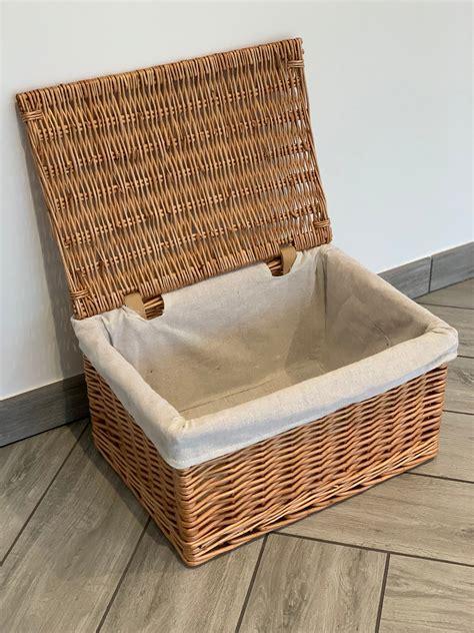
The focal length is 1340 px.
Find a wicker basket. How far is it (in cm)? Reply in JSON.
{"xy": [193, 224], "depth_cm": 188.8}
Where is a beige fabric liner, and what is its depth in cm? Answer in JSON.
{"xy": [262, 354], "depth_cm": 201.4}
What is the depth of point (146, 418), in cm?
164.3
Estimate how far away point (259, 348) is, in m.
2.006
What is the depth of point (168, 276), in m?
1.871
